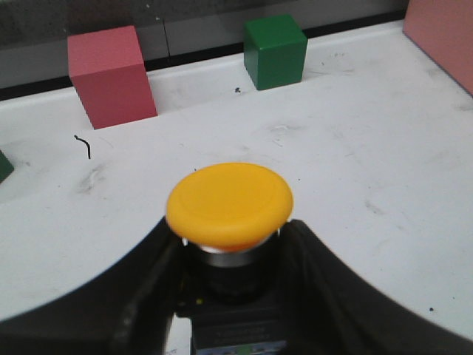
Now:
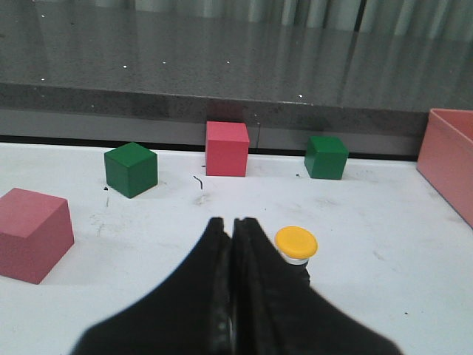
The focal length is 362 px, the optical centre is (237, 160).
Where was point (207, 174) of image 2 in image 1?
[95, 126]
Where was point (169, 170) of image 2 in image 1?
[33, 135]
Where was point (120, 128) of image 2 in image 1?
out of view
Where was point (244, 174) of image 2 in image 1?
[155, 112]
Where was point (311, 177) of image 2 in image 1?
[258, 88]
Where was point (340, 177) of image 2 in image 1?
[300, 78]
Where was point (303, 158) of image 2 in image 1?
[242, 57]
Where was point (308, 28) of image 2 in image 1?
out of view
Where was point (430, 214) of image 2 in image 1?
[434, 107]
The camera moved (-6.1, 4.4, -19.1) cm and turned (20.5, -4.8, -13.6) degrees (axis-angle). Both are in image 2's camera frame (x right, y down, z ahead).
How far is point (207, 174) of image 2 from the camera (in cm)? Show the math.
Match in image 1: (95, 126)
Lens distortion: small
With the camera's turn undone = (95, 126) rotated by (-20.5, 4.8, 13.6) degrees = (124, 227)
Parallax in x = 124 - 207 = -83 px
Pixels from centre = 124 - 237 = -113 px
Depth = (focal length * move right - pixels from centre * move ahead) / parallax = (362 * (-6.1) - (-113) * (-19.1)) / (-83) = (-2208.2 - 2158.3) / (-83) = -4366.5 / (-83) = 52.6 cm
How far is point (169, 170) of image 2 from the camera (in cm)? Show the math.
Match in image 1: (33, 135)
Lens distortion: small
With the camera's turn undone = (33, 135) rotated by (-20.5, 4.8, 13.6) degrees = (64, 221)
Parallax in x = 64 - 169 = -105 px
Pixels from centre = 64 - 237 = -173 px
Depth = (focal length * move right - pixels from centre * move ahead) / parallax = (362 * (-6.1) - (-173) * (-19.1)) / (-105) = (-2208.2 - 3304.3) / (-105) = -5512.5 / (-105) = 52.5 cm
